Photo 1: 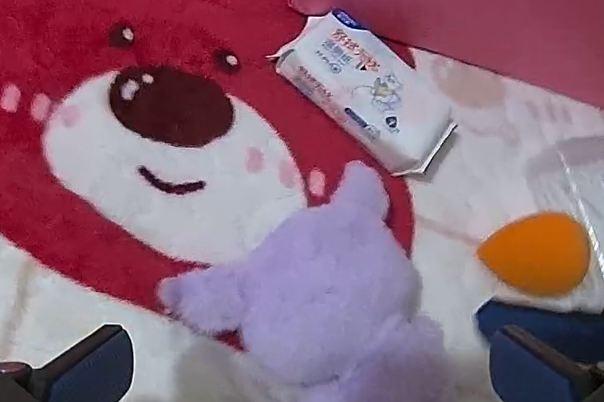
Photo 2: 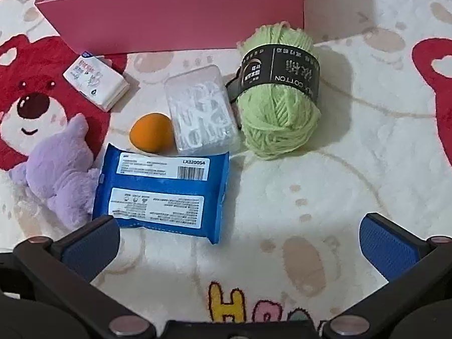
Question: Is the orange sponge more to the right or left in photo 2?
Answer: Left.

